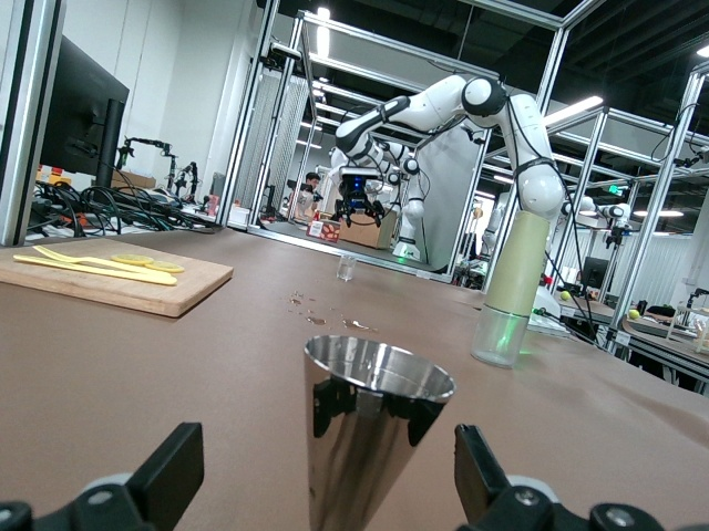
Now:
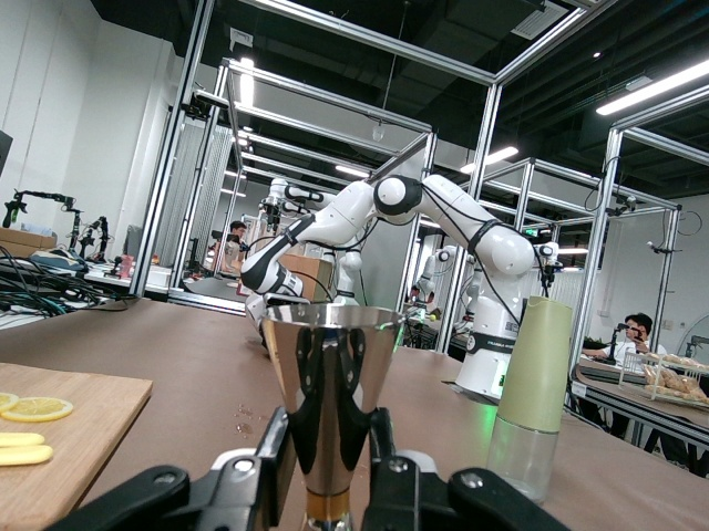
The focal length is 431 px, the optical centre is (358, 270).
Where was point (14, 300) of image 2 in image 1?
[135, 217]
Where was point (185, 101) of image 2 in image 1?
[263, 53]
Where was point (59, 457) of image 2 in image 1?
[180, 285]
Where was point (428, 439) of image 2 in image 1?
[437, 329]
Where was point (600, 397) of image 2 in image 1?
[643, 346]
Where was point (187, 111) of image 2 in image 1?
[265, 62]
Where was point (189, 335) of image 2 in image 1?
[262, 253]
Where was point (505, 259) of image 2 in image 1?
[533, 195]
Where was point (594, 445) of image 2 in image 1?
[592, 358]
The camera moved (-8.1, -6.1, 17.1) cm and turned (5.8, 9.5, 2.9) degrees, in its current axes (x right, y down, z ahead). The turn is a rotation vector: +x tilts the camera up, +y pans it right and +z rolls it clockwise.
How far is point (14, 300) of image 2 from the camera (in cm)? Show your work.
Same point in image 1: (135, 217)
Lens distortion: small
Corrected for the turn = (135, 217) rotated by (-5.8, -9.5, -2.9) degrees = (35, 272)
Shift in y = 272 - 300 = -28 px
Pixels from centre = 272 - 270 = 2 px
Depth = (focal length * move down - pixels from centre * move ahead) / shift = (431 * (-6.1) - 2 * 17.1) / (-28) = (-2629.1 - 34.2) / (-28) = -2663.3 / (-28) = 95.1 cm
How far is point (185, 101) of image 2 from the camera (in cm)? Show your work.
Same point in image 1: (263, 53)
Lens distortion: small
Corrected for the turn = (263, 53) rotated by (-5.8, -9.5, -2.9) degrees = (181, 102)
Shift in x = 181 - 185 = -4 px, too small to triangulate
Depth ≈ 151.9 cm
